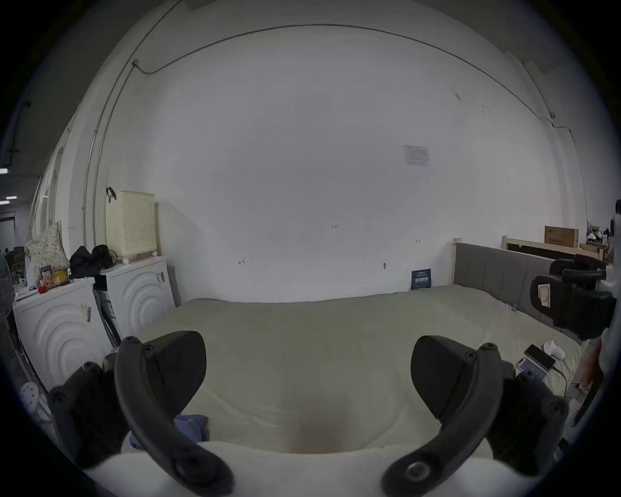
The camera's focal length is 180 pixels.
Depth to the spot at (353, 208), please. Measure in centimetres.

About 115.3 cm

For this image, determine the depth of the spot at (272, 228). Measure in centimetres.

About 117.4 cm

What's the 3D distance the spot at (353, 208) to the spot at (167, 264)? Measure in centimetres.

About 151.2 cm

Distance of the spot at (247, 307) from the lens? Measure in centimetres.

About 106.6 cm

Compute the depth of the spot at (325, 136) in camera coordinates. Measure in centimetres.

About 109.6 cm

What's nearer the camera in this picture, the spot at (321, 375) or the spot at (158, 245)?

The spot at (321, 375)

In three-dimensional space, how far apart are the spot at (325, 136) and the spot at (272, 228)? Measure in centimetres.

About 73.3 cm

